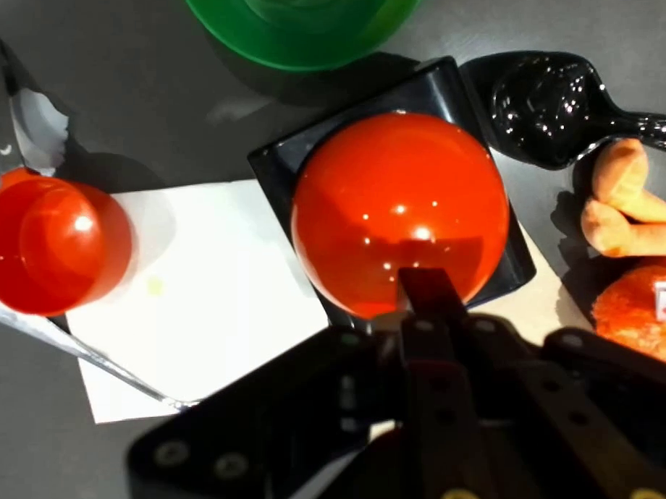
what depth is the red measuring cup at (51, 242) at
Answer in a sentence.

Along the camera's viewing axis, the red measuring cup at (51, 242) is 31.3 cm out.

Can you measure the fork at (91, 354) to the spot at pixel (97, 379)? Answer in a sentence.

Taking depth into account, the fork at (91, 354) and the spot at pixel (97, 379) are 2.0 cm apart.

Is it the black spoon at (547, 112) or the fork at (91, 354) that's closer to the camera? Answer in a sentence.

Out of the black spoon at (547, 112) and the fork at (91, 354), closest to the camera is the black spoon.

From the camera, how far is the spot at pixel (97, 379)? Answer in a sentence.

The estimated depth of the spot at pixel (97, 379) from the camera is 34.7 cm.

From the camera's point of view, is the spot at pixel (549, 197) more than 17 cm away?

Yes

Which is farther out, the spot at pixel (652, 218) or the spot at pixel (509, 482)? Answer in a sentence.

Out of the spot at pixel (652, 218) and the spot at pixel (509, 482), the one further from the camera is the spot at pixel (652, 218).

